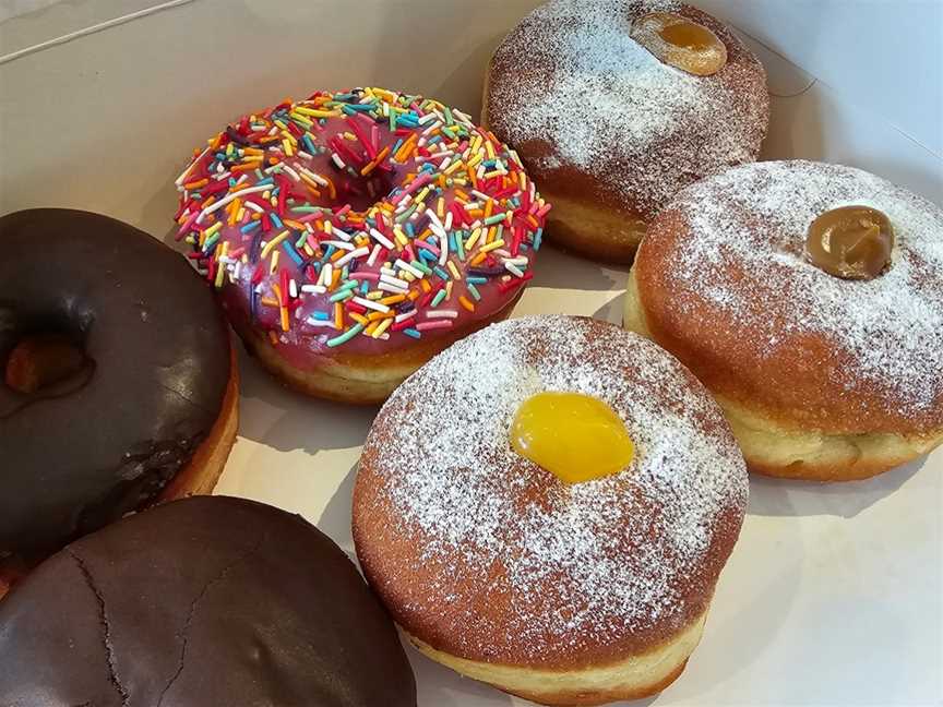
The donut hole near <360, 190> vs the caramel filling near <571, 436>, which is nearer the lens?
caramel filling
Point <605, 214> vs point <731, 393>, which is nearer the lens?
point <731, 393>
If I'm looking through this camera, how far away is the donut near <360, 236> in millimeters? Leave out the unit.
341
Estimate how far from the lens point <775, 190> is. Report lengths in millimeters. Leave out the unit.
351
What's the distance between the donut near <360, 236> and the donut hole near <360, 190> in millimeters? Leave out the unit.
33
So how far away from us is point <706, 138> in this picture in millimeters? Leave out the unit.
377
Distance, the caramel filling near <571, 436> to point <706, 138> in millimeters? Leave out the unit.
118
